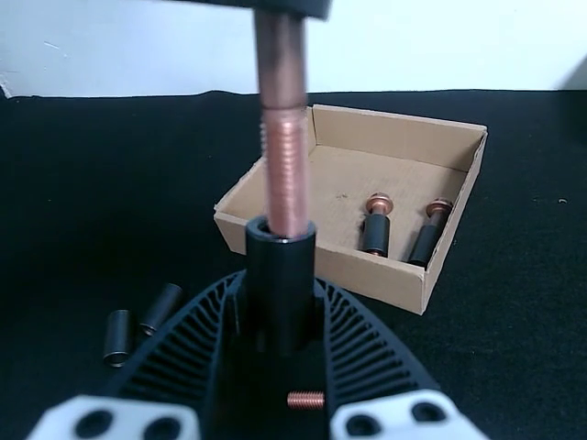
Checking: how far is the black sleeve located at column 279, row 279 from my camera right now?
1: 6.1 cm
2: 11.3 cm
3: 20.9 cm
2: 11.3 cm

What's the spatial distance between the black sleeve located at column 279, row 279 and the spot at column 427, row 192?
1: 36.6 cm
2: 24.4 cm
2: 24.4 cm

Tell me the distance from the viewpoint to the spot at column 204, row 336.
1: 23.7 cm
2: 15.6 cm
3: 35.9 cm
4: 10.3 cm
4: 10.3 cm

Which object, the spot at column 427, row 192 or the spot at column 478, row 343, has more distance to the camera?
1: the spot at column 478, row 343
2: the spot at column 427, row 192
2: the spot at column 427, row 192

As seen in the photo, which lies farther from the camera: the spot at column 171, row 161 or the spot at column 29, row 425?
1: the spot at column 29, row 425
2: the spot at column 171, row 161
2: the spot at column 171, row 161

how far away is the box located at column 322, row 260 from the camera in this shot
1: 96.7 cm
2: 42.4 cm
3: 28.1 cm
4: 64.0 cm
3: 28.1 cm

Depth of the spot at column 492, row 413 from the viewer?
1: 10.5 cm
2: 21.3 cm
2: 21.3 cm

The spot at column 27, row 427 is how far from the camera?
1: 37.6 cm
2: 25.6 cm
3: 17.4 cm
2: 25.6 cm

